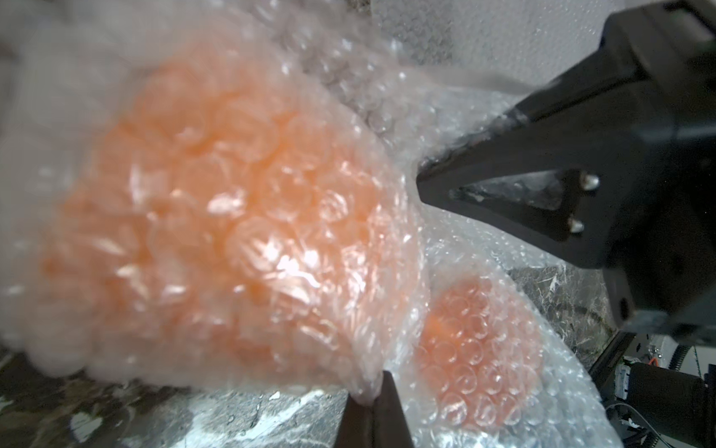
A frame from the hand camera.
What depth would a depth sensor at the camera report for the spot at (616, 415), in centimeters? Just the number.
29.8
What's the range from the camera to the spot at (177, 444), in centimeters? Just the number.
12.5
What's the depth of the spot at (656, 7) in this frame, in centimeters? Just the number.
9.7
